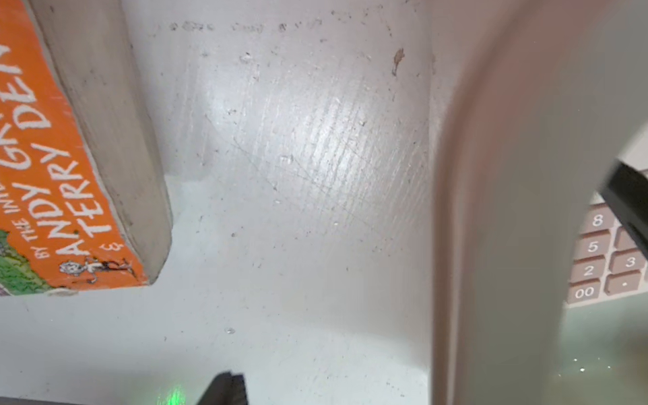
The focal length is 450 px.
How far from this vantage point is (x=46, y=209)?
0.511ft

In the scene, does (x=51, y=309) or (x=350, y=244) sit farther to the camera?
(x=51, y=309)

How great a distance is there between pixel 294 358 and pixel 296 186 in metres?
0.111

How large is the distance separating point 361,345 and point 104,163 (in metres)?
0.176

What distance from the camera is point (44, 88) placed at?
4.99 inches

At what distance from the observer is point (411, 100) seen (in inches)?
7.37

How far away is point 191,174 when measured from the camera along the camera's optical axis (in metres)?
0.210

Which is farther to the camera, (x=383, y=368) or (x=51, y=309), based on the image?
(x=383, y=368)

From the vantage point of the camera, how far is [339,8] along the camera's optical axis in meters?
0.167

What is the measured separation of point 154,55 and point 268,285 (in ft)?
0.390

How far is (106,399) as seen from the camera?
0.964ft

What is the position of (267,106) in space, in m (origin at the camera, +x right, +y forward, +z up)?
(-0.022, 0.190, 0.038)

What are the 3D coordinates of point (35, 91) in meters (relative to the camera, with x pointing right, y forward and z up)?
(-0.073, 0.128, 0.028)

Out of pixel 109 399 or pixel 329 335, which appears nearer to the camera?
pixel 329 335

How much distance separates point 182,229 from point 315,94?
9.0 cm

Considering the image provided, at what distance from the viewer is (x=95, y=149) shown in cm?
14.1

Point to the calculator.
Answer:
[624,264]

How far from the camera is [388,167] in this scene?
20.6 centimetres
